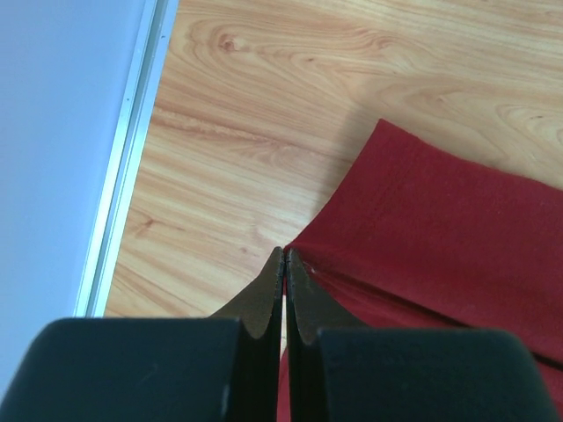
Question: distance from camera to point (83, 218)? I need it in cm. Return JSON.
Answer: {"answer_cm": 26.4}

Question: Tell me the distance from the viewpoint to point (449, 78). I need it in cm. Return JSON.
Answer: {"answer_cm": 17.8}

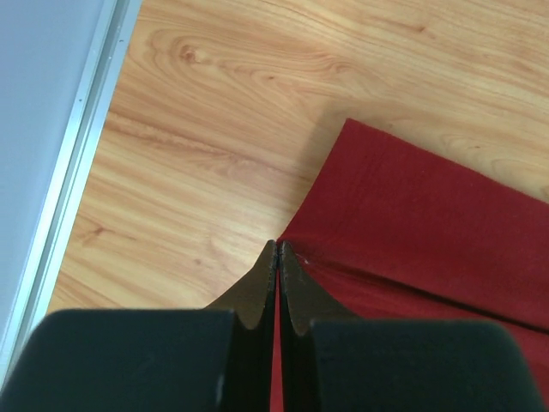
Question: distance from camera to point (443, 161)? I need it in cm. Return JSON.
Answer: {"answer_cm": 17.9}

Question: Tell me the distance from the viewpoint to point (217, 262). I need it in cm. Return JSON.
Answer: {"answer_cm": 20.8}

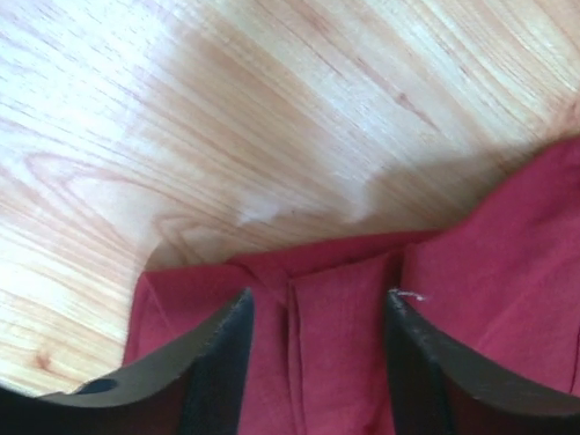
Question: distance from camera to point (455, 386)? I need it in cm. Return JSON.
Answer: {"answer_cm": 7.1}

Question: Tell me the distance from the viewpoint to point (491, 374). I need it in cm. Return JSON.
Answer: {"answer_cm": 7.8}

